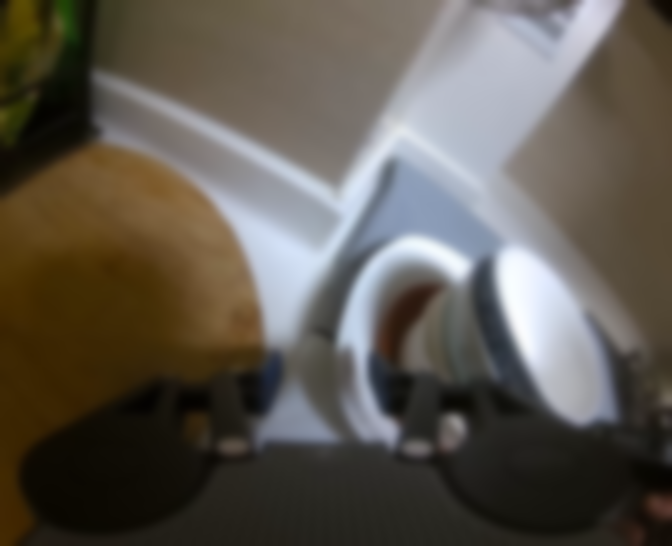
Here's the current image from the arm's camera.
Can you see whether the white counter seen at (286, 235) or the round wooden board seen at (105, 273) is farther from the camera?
The white counter
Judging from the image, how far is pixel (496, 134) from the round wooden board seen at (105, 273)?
438 mm
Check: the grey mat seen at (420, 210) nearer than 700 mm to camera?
Yes
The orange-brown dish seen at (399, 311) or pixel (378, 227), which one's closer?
The orange-brown dish seen at (399, 311)
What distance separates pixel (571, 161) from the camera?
406 mm
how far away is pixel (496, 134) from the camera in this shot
331 mm
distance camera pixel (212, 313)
182 mm
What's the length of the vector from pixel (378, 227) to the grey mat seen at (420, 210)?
86 mm
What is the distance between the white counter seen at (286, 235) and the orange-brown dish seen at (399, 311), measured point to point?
111 mm
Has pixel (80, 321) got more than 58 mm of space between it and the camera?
Yes
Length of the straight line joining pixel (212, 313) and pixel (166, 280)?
38 mm
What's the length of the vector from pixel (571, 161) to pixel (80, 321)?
683 mm
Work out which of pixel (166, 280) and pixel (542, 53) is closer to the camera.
Pixel (166, 280)
